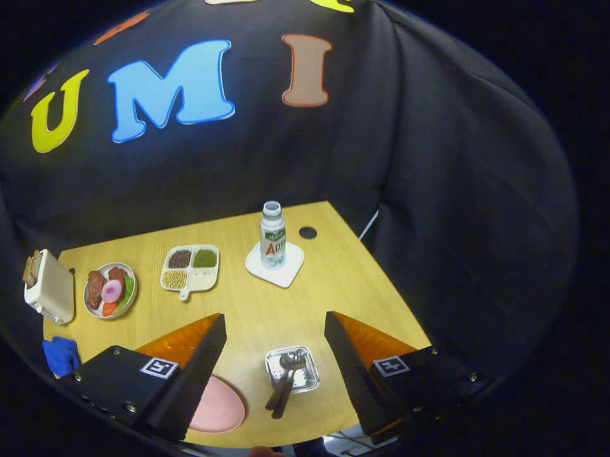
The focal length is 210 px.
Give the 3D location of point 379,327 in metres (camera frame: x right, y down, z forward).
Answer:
(0.179, 0.256, 0.393)

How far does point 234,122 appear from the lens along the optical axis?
0.45 metres

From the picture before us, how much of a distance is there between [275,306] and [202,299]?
6.61 inches

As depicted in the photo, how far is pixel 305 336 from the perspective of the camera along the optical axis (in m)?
0.37

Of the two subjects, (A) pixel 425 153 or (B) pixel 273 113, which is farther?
(A) pixel 425 153

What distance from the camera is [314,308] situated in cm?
42.4

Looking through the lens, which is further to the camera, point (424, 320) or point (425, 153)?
point (424, 320)

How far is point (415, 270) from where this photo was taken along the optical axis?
2.226 feet

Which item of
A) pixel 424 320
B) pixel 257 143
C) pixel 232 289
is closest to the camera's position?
pixel 232 289

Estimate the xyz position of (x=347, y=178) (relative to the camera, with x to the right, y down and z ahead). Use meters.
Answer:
(0.155, -0.204, 0.707)

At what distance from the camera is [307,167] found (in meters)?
0.64

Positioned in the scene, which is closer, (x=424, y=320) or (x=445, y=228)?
(x=445, y=228)

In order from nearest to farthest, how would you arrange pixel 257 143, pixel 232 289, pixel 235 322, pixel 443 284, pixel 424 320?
pixel 235 322, pixel 232 289, pixel 257 143, pixel 443 284, pixel 424 320

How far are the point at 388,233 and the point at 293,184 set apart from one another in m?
0.43

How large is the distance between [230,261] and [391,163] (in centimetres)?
66.2

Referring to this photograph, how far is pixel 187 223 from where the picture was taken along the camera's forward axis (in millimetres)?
587

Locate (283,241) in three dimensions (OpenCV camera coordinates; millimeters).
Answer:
(-47, 32, 442)

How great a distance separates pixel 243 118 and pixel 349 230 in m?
0.50

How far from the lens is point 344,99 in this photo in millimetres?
499

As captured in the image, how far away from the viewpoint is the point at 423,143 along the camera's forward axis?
51.5 cm

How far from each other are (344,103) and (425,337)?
2.547 ft

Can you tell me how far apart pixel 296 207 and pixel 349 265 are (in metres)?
0.32

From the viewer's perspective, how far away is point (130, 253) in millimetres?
440
